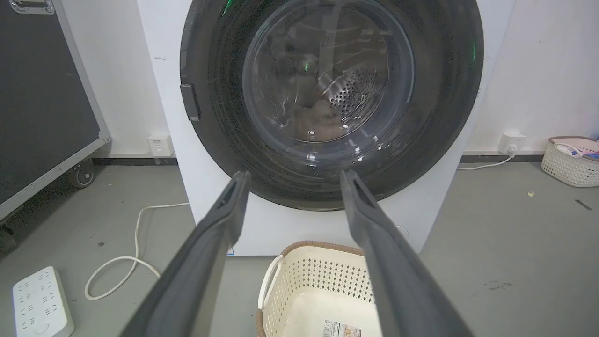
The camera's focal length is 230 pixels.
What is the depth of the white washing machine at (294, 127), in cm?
45.5
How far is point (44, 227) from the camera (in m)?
0.77
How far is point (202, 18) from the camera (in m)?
0.34
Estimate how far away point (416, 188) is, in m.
0.53
